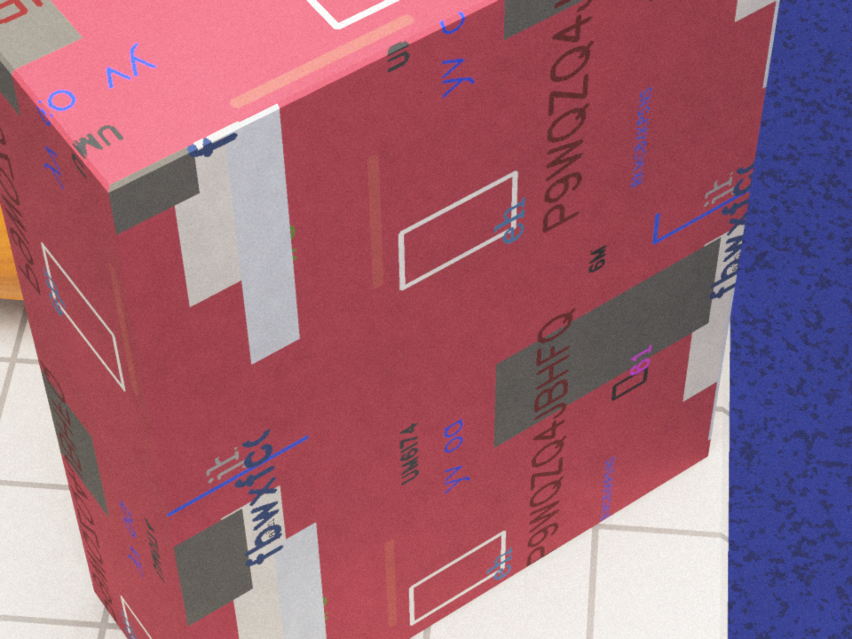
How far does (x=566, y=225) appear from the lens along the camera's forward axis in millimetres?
459

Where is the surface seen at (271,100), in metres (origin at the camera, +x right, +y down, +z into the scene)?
(-0.027, -0.038, 0.378)

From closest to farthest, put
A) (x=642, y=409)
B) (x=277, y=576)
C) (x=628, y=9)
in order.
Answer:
(x=628, y=9)
(x=277, y=576)
(x=642, y=409)

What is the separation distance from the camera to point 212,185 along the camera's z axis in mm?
381

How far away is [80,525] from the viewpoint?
52.7cm

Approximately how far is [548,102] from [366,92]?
49 millimetres

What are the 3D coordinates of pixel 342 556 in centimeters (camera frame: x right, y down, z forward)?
(-1.9, 5.4, 49.5)

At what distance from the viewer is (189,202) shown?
1.248 feet

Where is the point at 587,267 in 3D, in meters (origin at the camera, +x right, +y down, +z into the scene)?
(0.035, -0.011, 0.475)

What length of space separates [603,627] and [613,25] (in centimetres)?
18.3

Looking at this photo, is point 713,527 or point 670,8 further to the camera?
point 713,527

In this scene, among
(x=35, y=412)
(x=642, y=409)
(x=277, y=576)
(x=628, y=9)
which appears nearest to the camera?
(x=628, y=9)

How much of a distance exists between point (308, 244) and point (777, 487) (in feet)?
4.358

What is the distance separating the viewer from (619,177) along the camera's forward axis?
45.9 centimetres

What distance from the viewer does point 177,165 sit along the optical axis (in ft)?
1.220

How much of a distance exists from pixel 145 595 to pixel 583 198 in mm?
138

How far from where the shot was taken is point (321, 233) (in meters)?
0.409

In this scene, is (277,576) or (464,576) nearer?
(277,576)

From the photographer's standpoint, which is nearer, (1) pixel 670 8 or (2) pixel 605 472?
(1) pixel 670 8

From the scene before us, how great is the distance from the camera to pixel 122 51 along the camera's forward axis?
0.386 m

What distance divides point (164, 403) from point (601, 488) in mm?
168

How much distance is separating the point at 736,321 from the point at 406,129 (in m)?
1.421

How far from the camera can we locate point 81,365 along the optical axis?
444 mm
